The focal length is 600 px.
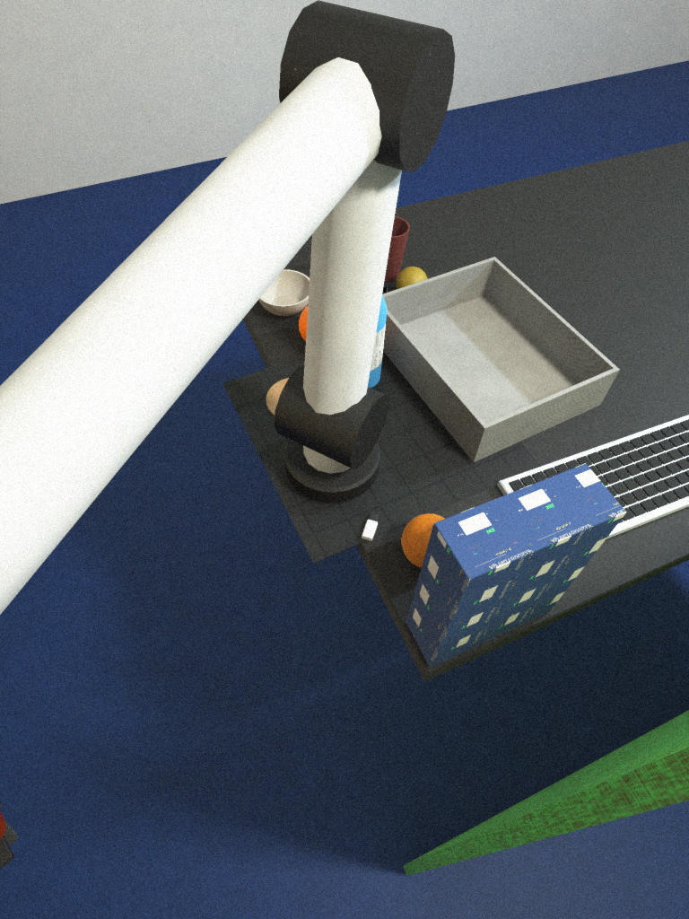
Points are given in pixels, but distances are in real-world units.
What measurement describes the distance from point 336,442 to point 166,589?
3.901 ft

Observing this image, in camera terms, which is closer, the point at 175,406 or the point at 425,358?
the point at 425,358

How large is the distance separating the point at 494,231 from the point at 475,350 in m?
0.36

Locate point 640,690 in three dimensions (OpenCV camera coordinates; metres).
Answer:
(0.788, 0.616, 1.588)

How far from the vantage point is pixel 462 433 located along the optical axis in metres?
0.87

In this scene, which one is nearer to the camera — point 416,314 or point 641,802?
point 641,802

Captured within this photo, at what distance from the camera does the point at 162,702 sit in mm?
1545

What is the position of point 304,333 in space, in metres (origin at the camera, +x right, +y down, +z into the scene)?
(-0.065, -0.205, 0.971)

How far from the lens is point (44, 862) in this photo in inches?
52.68

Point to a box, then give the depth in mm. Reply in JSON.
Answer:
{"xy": [508, 561], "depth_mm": 515}

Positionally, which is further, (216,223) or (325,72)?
(325,72)

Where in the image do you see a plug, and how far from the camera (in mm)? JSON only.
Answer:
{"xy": [370, 527], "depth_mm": 798}

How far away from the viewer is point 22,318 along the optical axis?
240.2cm

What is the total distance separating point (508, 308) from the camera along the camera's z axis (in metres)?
1.05

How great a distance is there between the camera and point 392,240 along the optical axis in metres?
1.04

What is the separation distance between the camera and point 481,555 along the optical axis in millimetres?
518

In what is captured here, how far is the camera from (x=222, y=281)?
0.38m

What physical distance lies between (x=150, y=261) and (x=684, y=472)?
0.79m

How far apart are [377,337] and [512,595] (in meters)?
0.43
